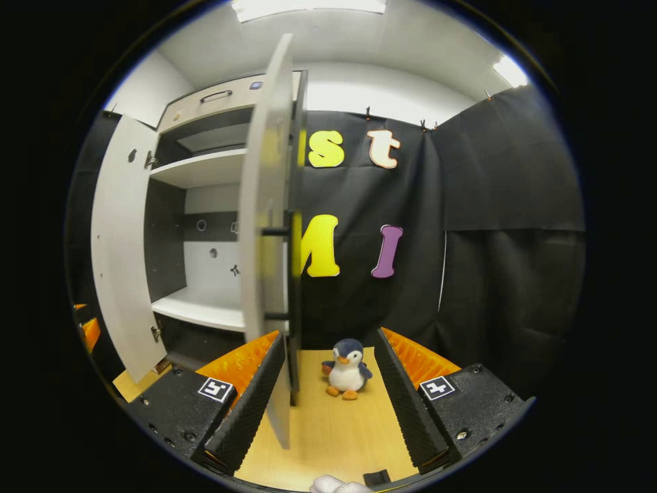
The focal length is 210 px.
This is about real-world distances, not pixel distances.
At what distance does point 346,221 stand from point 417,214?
38.3cm

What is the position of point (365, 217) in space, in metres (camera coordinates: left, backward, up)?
(-0.176, -0.969, 0.158)

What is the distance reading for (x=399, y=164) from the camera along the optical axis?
96.7cm

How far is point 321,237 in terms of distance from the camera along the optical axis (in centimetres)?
94.5

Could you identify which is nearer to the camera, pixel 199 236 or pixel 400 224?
pixel 199 236

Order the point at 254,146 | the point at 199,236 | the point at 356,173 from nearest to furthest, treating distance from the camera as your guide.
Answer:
the point at 254,146 < the point at 199,236 < the point at 356,173

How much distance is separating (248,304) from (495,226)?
0.951m

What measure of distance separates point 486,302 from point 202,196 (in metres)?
1.267

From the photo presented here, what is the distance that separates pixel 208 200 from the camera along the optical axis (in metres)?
0.628

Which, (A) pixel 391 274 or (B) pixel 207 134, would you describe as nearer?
(B) pixel 207 134

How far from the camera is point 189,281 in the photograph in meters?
0.652

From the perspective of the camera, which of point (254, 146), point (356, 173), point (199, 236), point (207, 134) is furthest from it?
point (356, 173)

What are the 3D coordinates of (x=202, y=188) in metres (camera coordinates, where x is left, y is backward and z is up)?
(0.455, -0.623, 0.253)

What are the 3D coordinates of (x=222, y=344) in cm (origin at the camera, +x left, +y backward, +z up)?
(35.1, -53.7, -35.8)

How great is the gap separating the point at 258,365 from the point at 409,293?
1.044m

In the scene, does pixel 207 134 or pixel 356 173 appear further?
pixel 356 173

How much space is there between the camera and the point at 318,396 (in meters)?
0.462

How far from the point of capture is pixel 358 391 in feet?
1.582

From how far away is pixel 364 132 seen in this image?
3.085ft

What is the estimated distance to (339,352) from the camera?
0.506 metres

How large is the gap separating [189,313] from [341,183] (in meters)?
0.861

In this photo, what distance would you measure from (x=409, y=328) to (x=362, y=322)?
294 mm

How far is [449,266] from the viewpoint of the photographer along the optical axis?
946 mm
